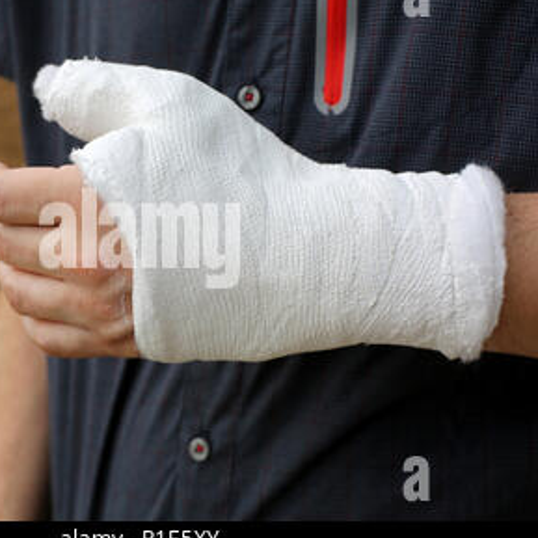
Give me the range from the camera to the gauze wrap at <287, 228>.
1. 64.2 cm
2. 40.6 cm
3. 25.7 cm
1. 64.2 cm
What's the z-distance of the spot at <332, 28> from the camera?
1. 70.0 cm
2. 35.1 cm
1. 70.0 cm
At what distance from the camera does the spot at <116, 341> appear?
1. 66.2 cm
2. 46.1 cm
1. 66.2 cm
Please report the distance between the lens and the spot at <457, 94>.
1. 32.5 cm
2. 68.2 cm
2. 68.2 cm
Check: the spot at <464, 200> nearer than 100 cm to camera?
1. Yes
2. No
1. Yes
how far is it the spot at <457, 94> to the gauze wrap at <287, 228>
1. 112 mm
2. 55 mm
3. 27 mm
1. 112 mm
